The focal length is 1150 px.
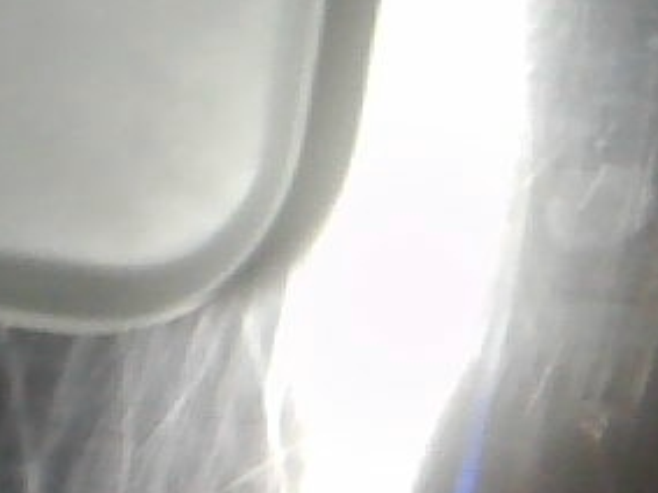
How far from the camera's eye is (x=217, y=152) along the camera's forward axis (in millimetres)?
199

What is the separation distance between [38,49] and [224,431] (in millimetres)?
74

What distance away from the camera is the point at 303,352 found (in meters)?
0.197

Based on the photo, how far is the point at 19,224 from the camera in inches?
8.12

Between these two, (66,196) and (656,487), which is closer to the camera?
(656,487)

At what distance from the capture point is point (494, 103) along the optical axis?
0.631ft

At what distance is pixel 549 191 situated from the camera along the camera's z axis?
18.9cm

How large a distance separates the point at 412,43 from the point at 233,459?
0.254 ft

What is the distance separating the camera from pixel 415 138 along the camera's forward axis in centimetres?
19.5

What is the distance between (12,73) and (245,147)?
45 millimetres

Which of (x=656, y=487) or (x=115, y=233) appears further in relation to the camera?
(x=115, y=233)

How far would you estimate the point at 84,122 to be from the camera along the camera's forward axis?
204 mm

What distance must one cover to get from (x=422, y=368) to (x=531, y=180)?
0.119 ft

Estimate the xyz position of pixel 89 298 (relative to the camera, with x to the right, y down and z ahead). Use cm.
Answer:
(-4.2, 0.9, 20.5)

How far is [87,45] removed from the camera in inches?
8.08

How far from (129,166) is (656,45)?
91 mm

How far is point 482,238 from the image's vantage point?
19.1cm

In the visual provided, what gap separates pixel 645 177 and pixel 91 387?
10.2cm

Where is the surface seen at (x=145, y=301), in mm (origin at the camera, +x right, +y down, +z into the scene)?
(-32, 10, 202)

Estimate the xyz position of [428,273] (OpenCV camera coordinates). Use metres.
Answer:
(0.017, 0.005, 0.192)
